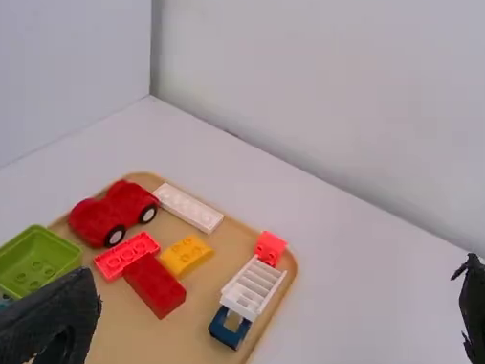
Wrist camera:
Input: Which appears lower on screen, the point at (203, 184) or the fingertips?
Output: the fingertips
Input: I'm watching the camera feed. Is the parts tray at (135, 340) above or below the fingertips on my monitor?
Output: below
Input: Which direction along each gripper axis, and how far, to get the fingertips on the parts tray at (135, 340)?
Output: 136 millimetres left / 245 millimetres down / 167 millimetres forward
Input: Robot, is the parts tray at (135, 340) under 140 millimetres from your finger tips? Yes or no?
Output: no
